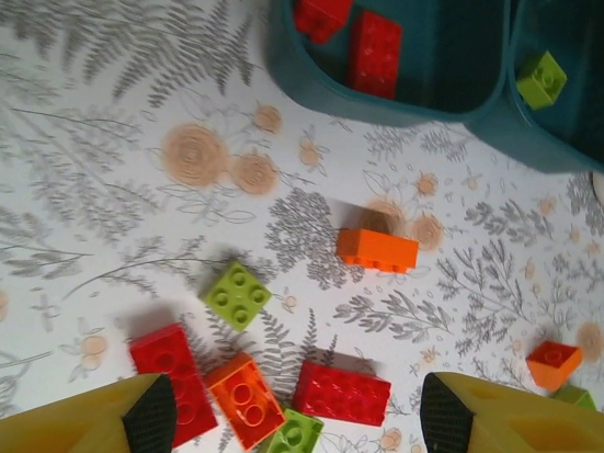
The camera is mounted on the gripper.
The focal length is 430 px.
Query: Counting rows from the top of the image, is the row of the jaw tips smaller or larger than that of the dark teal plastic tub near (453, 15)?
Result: The row number is larger for the jaw tips.
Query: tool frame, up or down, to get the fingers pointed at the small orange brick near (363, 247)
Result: In the gripper's own frame, pointing straight at the small orange brick near (363, 247) requires the gripper to move down.
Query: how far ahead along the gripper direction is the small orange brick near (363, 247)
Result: Looks like 0.181 meters.
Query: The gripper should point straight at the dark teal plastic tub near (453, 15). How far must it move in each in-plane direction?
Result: Needs 0.122 meters right and 0.082 meters up to point at the dark teal plastic tub near (453, 15).
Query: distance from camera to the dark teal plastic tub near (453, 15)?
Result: That's 0.325 meters.
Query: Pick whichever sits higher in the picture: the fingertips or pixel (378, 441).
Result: The fingertips are higher in the picture.
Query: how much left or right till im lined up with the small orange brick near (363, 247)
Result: Just about 0.046 meters right.
